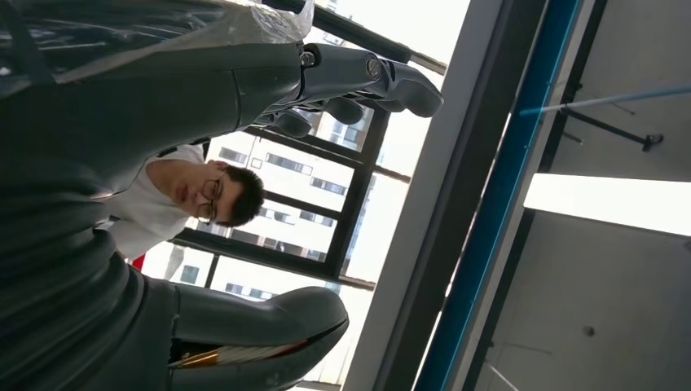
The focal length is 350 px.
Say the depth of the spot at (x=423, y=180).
7.4ft
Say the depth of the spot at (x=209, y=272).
7.4ft
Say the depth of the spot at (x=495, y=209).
5.1ft
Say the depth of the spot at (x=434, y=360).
5.1ft
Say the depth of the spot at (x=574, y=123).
5.8ft
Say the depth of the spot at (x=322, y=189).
7.7ft
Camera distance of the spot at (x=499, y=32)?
7.4ft
